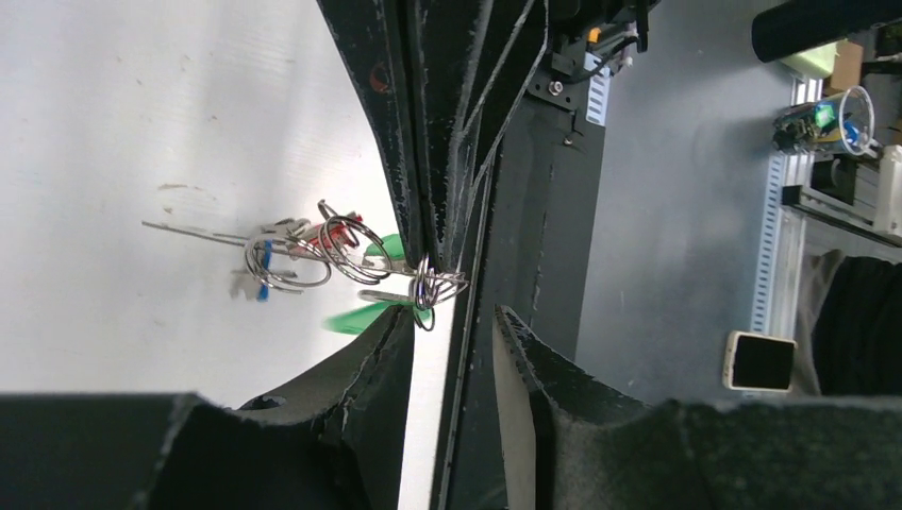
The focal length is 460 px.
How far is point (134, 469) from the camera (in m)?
0.031
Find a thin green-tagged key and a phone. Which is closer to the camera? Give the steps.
Thin green-tagged key: pixel (349, 323), depth ≈ 37.8 cm
Phone: pixel (759, 355), depth ≈ 65.6 cm
Depths: 37.8 < 65.6
Closer: thin green-tagged key
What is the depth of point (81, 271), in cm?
29.4
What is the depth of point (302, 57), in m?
0.354
